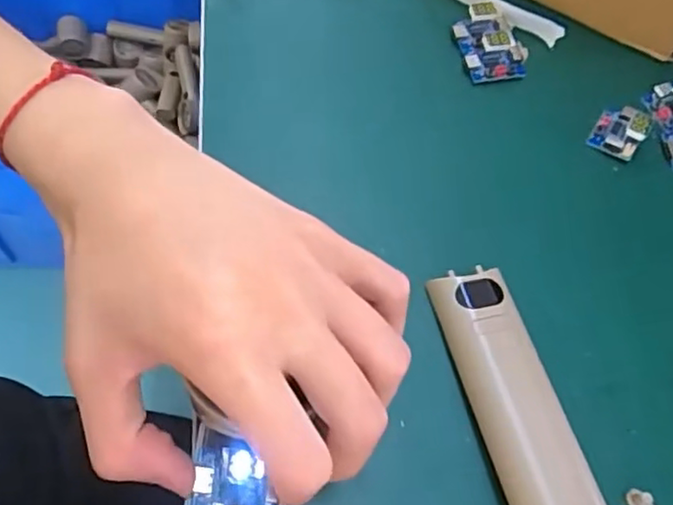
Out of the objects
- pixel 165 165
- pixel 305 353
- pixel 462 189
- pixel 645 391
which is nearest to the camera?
pixel 305 353

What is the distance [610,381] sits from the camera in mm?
289

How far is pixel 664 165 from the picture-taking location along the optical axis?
33.8cm

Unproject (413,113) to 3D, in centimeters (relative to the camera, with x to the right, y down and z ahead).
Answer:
(3.9, -7.5, 34.4)

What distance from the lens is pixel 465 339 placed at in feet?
0.898

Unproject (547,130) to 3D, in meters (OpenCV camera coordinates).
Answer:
(0.107, -0.064, 0.341)

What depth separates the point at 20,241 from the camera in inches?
34.95

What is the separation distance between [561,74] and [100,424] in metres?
0.295

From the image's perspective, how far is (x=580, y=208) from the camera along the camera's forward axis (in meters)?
0.328

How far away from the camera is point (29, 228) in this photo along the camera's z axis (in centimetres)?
83.9

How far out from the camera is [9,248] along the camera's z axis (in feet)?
2.976

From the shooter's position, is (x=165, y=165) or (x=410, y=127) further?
(x=410, y=127)

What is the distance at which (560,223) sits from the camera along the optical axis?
1.069 ft

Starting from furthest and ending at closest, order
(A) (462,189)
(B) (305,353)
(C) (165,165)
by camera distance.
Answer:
1. (A) (462,189)
2. (C) (165,165)
3. (B) (305,353)

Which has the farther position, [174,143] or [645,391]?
[645,391]

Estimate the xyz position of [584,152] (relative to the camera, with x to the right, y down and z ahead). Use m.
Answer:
(0.123, -0.052, 0.337)

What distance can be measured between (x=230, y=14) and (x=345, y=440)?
26.3 cm

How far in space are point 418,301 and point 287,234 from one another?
0.102 m

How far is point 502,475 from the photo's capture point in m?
0.253

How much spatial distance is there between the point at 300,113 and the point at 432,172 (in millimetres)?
78

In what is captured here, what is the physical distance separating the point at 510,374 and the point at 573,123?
5.84 inches

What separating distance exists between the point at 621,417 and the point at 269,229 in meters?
0.175
